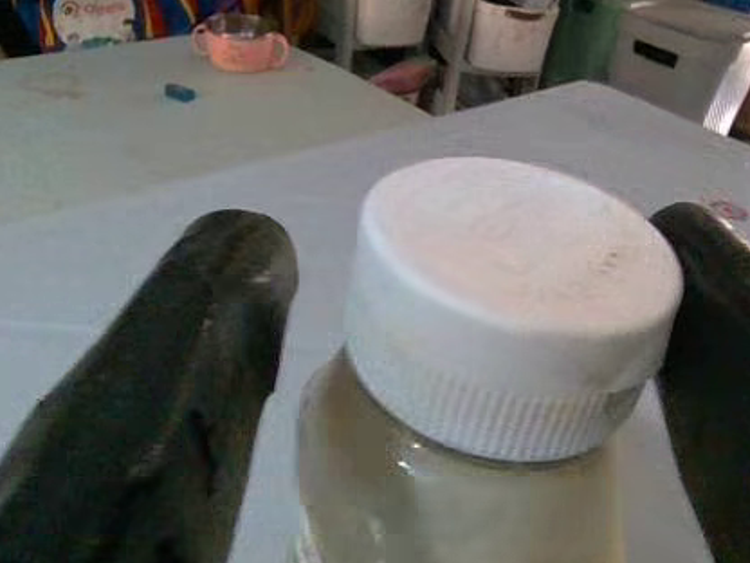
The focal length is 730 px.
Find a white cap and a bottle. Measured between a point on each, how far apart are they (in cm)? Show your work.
White cap: at (509, 298), depth ≈ 6.9 cm
Bottle: at (469, 453), depth ≈ 7.5 cm
Difference in the image plane ≈ 1.7 cm
Depth difference = 7.5 - 6.9 = 0.6 cm
Straight-line distance = √(difference in the image plane² + depth difference²) = √(1.7² + 0.6²) = 1.8 cm
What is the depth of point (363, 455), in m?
0.080
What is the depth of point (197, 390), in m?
0.063
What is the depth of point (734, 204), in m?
0.457
